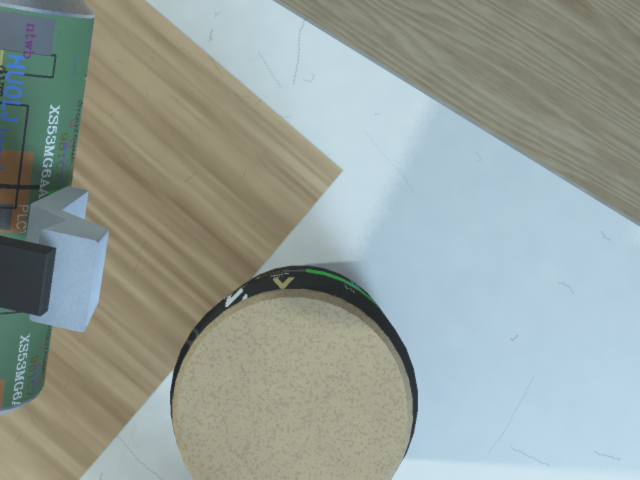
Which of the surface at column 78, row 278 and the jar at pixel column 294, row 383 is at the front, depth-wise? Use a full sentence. Between the surface at column 78, row 278 and the jar at pixel column 294, row 383, the one more in the foreground is the surface at column 78, row 278.
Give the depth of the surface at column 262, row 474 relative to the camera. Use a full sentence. The distance from the camera to the surface at column 262, row 474 comes out to 326 mm.
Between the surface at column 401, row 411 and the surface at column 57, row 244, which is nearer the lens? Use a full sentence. Of the surface at column 57, row 244 and the surface at column 401, row 411, the shallower in depth is the surface at column 57, row 244.
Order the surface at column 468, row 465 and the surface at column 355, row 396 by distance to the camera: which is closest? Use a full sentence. Out of the surface at column 468, row 465 and the surface at column 355, row 396, closest to the camera is the surface at column 355, row 396.
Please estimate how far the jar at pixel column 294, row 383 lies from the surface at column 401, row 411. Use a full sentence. The straight-line distance between the jar at pixel column 294, row 383 and the surface at column 401, row 411 is 37 mm.
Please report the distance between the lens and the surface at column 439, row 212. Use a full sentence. The image puts the surface at column 439, row 212 at a depth of 457 mm.
